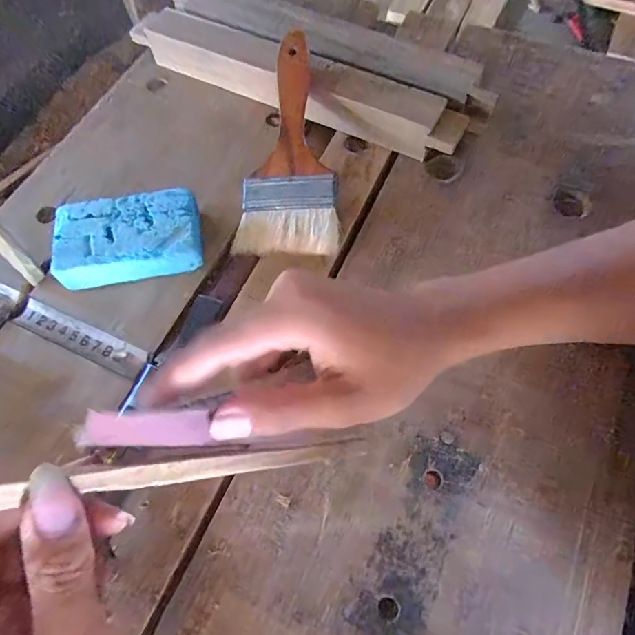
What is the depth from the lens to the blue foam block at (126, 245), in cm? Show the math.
Edges: (51, 251), (201, 227)
Physical span parallel to the image plane ≈ 11.2 cm
Span in pixels = √((201 − 51)² + (251 − 227)²) = 152 px
Focal length ≈ 450 px
Distance from the camera = focal length × physical span ÷ span in pixels = 450 × 11.2 ÷ 152 = 33.2 cm
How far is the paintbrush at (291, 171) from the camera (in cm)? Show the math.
Edges: (288, 31), (287, 253)
Physical span parallel to the image plane ≈ 17.3 cm
Span in pixels = √((288 − 287)² + (253 − 31)²) = 222 px
Distance from the camera = focal length × physical span ÷ span in pixels = 450 × 17.3 ÷ 222 = 35.1 cm
